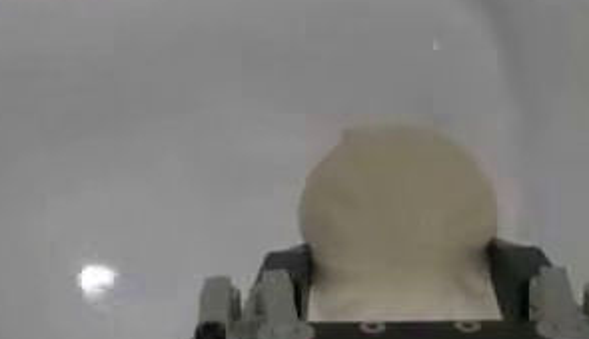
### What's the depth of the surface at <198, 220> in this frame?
~14 in

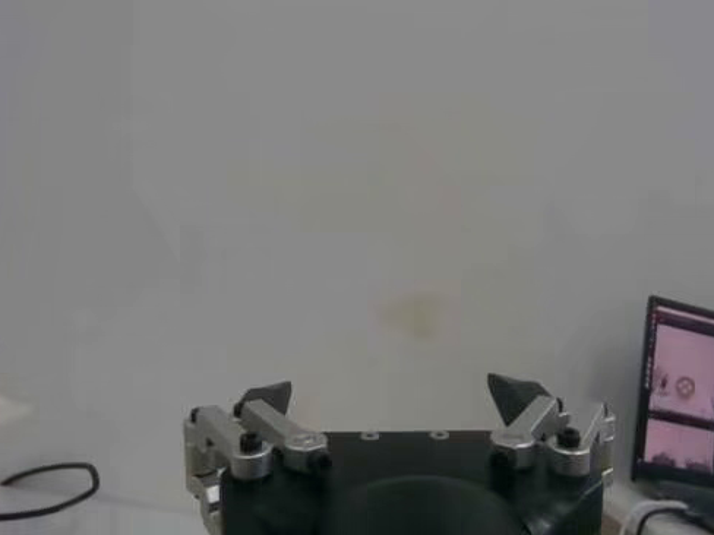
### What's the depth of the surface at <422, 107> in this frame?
~28 in

